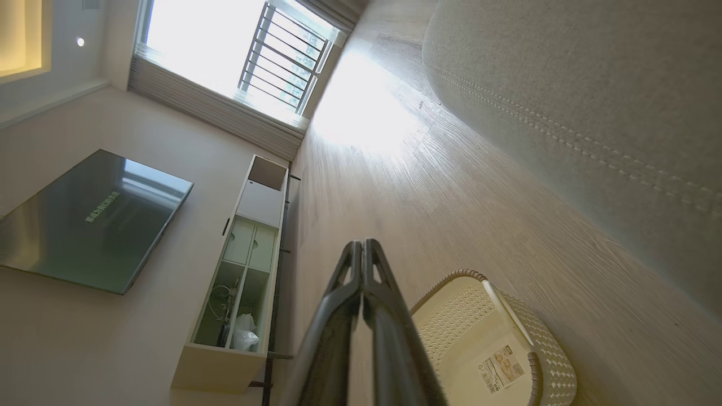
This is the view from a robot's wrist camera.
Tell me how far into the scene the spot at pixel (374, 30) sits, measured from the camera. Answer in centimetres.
215 centimeters

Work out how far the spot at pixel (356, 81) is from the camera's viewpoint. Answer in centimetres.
212 centimeters

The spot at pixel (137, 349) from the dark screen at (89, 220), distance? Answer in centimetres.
85 centimeters

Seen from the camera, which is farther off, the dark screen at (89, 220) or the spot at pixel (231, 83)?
the spot at pixel (231, 83)

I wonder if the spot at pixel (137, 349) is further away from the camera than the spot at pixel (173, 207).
no

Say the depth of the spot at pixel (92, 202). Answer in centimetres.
170 centimeters

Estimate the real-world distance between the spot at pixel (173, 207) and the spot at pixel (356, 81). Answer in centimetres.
163 centimeters

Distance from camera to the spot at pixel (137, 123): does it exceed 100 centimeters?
yes

